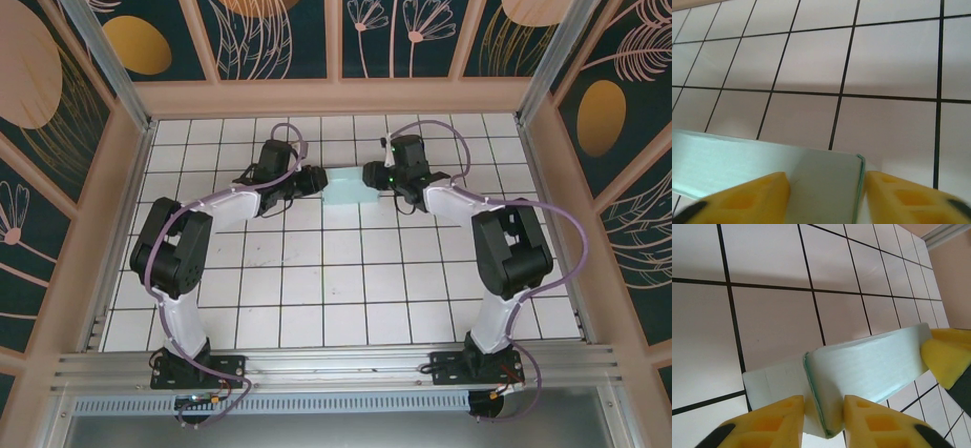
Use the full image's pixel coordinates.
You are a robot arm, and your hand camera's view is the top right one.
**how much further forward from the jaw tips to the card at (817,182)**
I'd say 5 millimetres.

